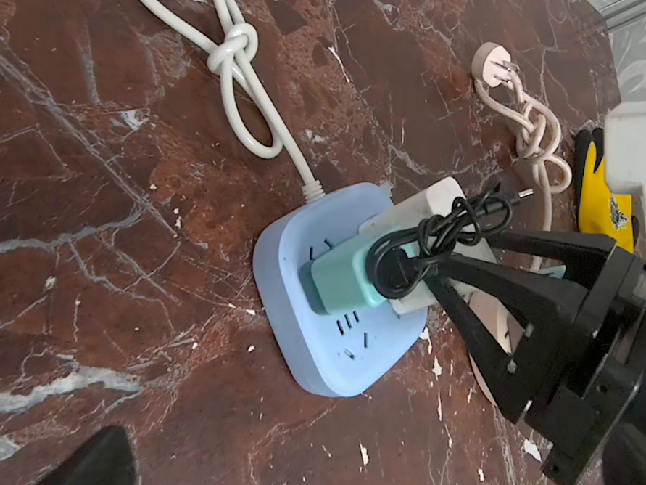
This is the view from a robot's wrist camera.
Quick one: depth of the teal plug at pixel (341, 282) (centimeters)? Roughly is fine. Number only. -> 24
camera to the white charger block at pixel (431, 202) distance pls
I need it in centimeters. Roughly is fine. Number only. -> 24
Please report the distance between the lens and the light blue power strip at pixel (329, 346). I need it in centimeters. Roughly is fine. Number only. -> 26
